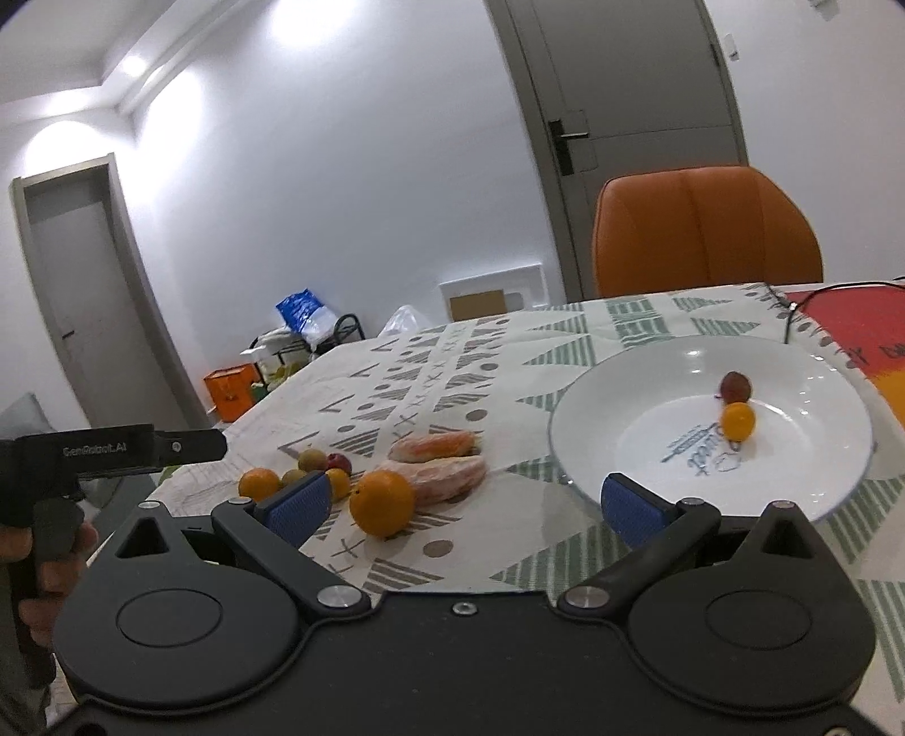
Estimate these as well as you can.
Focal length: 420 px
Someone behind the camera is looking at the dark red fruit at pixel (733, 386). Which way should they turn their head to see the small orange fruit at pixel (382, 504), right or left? Left.
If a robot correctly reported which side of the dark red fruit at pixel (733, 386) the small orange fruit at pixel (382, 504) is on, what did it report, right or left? Left.
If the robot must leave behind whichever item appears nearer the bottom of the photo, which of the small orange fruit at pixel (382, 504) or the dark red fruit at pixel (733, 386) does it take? The dark red fruit.
